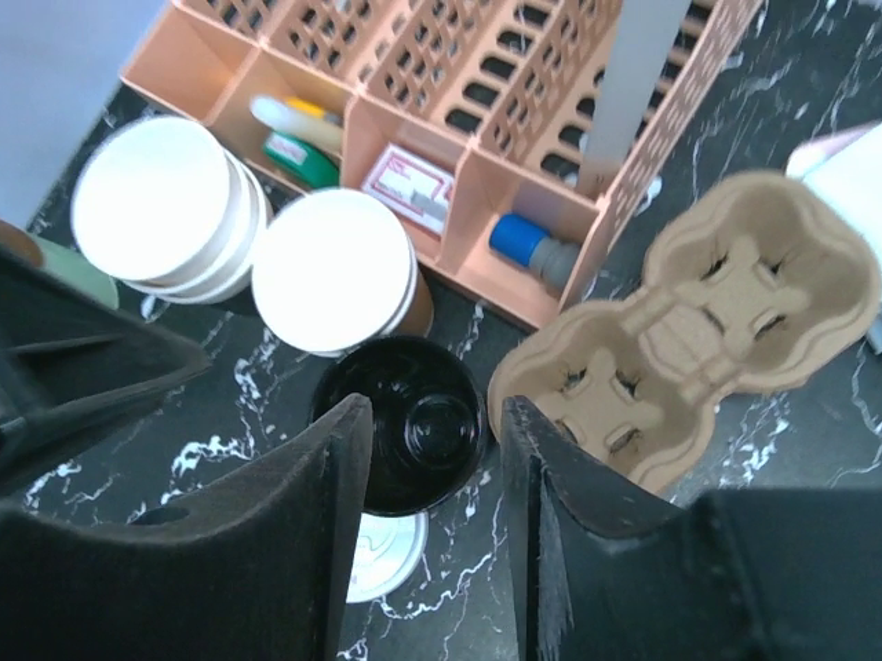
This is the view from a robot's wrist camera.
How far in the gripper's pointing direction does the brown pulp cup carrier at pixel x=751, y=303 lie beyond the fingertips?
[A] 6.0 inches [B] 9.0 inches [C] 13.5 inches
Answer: [A] 6.0 inches
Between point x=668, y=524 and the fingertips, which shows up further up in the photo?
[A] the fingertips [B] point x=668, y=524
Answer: [A] the fingertips
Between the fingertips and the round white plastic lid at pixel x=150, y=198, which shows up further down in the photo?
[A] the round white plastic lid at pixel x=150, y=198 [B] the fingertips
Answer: [B] the fingertips
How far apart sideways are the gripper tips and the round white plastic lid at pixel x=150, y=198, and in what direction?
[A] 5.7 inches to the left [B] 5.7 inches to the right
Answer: [A] 5.7 inches to the left
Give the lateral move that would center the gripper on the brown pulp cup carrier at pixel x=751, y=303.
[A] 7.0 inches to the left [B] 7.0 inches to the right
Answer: [B] 7.0 inches to the right
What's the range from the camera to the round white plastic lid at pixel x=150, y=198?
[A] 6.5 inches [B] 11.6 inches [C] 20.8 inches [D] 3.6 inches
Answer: [B] 11.6 inches
